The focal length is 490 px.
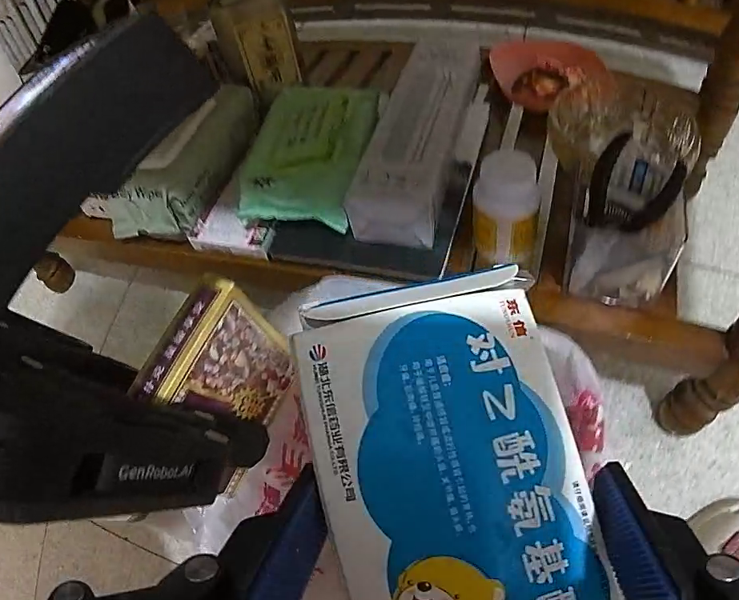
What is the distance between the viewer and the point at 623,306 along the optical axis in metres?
0.342

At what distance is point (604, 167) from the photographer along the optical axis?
30.4cm

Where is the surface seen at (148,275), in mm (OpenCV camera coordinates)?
(-336, -43, 693)

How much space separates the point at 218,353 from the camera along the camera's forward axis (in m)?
0.167

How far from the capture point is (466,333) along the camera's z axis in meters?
0.111

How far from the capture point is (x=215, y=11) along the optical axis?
1.365 feet

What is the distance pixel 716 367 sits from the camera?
0.320 meters

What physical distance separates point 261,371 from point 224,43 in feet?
1.331

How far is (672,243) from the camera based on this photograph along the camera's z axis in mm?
282

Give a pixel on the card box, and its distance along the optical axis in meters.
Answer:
(210, 349), 0.163 meters

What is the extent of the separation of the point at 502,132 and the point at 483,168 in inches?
7.02

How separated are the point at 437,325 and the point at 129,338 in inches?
25.23

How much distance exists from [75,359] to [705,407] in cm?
46.6

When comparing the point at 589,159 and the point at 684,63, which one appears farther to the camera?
the point at 684,63

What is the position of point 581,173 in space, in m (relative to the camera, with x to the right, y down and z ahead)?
(0.155, -0.099, 0.339)

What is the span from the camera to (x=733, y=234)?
0.551 m

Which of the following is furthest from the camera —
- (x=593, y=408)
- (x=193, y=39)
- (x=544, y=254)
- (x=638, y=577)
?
(x=193, y=39)

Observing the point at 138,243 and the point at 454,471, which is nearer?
the point at 454,471
